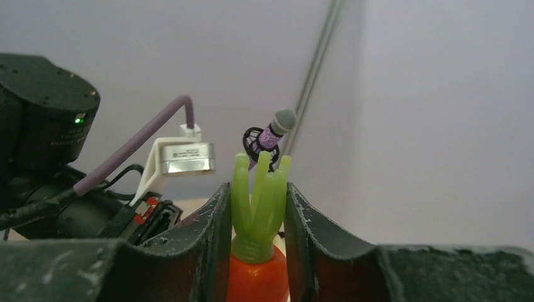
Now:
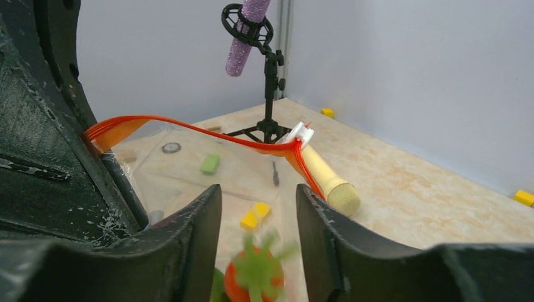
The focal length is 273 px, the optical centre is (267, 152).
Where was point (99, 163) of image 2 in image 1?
moved
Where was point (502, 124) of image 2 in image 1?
hidden
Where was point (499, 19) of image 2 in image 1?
[443, 197]
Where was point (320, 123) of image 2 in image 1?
hidden
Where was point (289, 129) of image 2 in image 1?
hidden
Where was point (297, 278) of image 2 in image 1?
out of view
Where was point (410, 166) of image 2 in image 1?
hidden
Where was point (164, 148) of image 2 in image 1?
hidden
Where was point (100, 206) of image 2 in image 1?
moved
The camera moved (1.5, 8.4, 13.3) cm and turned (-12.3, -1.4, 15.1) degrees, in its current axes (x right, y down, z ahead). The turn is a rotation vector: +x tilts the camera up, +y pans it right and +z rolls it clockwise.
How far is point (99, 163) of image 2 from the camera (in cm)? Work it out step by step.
Match in image 1: it moved, so can't triangulate
Depth ≈ 10.1 cm
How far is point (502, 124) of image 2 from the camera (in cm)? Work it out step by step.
Match in image 1: hidden, so can't triangulate
Depth ≈ 47.8 cm
